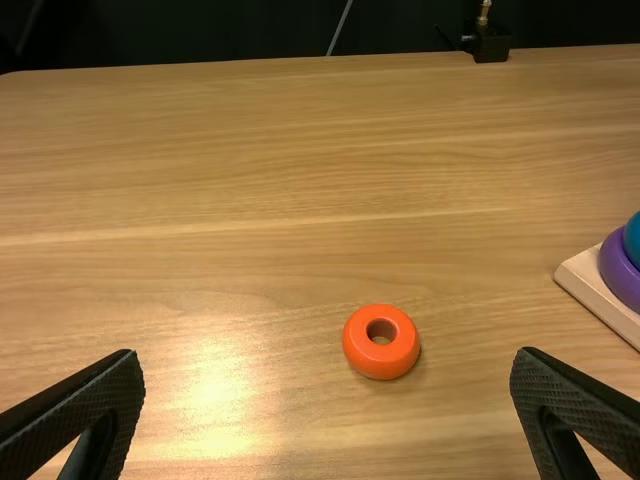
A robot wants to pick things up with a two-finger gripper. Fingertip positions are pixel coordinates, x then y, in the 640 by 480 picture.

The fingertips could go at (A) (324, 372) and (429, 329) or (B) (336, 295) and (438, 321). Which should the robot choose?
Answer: A

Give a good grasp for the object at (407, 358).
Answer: [[324, 338], [437, 361]]

